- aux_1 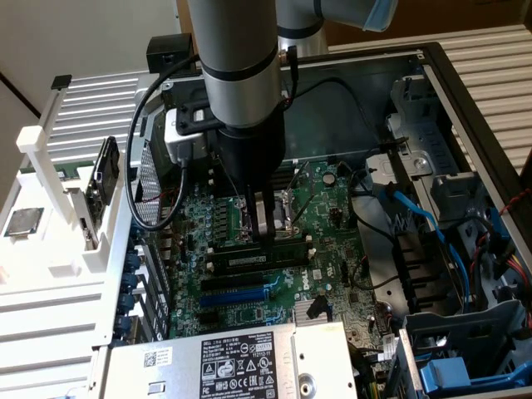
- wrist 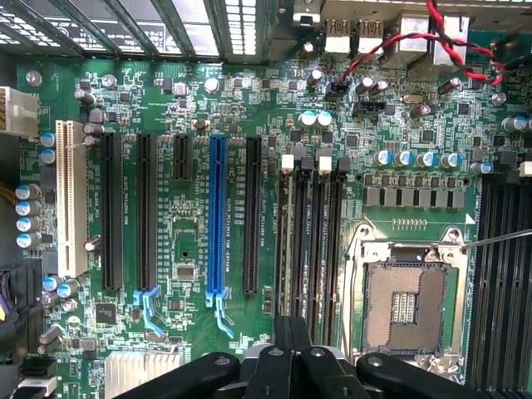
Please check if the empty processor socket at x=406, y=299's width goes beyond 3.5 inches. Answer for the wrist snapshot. no
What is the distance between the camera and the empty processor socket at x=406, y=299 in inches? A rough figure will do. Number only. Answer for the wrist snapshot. 8
